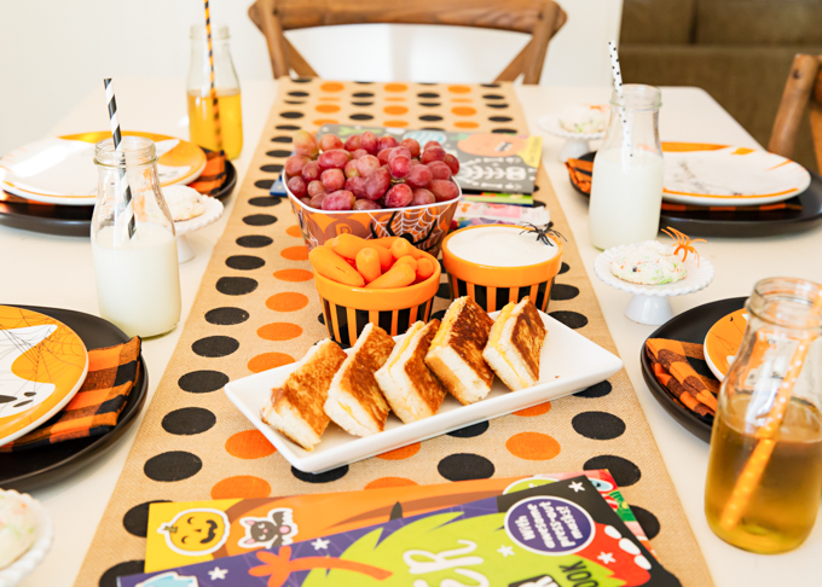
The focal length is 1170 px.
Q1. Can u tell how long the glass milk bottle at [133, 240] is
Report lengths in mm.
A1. 147

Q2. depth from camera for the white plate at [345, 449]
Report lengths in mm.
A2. 731

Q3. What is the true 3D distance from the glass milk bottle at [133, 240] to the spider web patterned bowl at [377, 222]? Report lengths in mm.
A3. 196

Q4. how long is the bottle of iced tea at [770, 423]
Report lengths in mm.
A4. 155

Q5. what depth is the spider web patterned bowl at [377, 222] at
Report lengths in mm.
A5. 943

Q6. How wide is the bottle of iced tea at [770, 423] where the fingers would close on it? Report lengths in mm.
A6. 59

